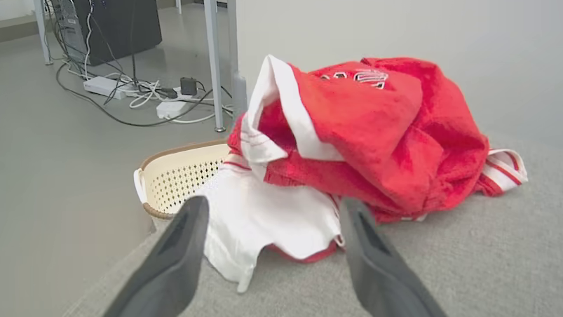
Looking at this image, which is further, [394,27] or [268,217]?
[394,27]

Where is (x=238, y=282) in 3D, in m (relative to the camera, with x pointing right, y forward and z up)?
(-0.027, 0.216, -0.079)

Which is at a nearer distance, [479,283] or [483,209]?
[479,283]

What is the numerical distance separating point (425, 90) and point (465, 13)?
0.47m

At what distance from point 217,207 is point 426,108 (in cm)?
17.6

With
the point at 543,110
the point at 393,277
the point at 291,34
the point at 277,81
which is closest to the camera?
the point at 393,277

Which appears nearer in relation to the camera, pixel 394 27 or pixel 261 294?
pixel 261 294

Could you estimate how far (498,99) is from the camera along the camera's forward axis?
0.66 m

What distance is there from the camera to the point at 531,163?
0.32 meters

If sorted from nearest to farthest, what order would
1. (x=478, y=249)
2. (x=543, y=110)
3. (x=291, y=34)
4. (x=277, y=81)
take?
(x=277, y=81), (x=478, y=249), (x=543, y=110), (x=291, y=34)

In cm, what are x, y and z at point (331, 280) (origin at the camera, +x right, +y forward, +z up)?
(3.2, 21.3, -7.7)

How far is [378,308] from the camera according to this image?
7.2 cm

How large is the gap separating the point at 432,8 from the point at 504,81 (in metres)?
0.19

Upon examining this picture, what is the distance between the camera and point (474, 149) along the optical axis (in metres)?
0.27

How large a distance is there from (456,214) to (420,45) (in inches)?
21.10

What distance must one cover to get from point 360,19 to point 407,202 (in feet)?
2.05

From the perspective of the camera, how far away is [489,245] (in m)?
0.23

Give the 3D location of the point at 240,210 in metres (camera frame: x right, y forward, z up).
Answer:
(-0.027, 0.229, -0.034)

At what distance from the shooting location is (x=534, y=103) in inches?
24.69

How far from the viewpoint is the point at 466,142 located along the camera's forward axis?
27.0 cm

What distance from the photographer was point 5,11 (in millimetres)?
1910

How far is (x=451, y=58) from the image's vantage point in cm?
67.6

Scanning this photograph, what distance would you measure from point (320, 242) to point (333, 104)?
3.63 inches
